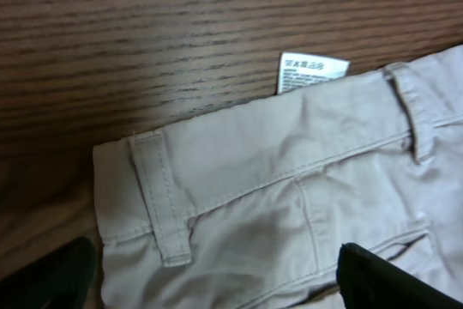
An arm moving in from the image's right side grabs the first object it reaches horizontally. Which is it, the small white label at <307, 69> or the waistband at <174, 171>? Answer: The small white label.
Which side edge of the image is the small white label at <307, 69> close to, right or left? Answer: Right.
